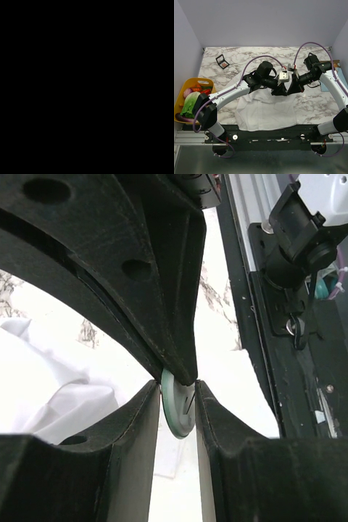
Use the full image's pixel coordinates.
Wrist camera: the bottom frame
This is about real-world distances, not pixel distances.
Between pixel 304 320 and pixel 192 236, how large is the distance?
0.33 metres

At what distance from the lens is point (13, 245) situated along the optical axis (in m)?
0.07

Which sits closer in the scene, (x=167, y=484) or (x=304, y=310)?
(x=167, y=484)

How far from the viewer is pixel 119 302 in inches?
3.66

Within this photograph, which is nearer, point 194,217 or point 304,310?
point 194,217

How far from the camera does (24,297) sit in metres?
0.39

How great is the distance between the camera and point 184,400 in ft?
0.46

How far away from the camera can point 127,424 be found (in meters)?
0.09

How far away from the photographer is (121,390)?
346 mm

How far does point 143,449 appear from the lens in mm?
97

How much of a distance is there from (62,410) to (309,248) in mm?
306

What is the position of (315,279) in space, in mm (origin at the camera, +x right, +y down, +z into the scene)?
(188, -91, 367)

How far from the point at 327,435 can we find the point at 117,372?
285 millimetres

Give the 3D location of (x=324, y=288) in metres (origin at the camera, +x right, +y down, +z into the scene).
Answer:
(0.238, -0.094, 0.434)

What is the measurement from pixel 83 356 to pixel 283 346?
27.2 centimetres

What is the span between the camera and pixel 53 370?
306 mm

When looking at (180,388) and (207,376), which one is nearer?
(180,388)

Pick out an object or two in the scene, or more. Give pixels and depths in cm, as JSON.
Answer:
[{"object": "brooch", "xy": [177, 409], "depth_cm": 13.1}]
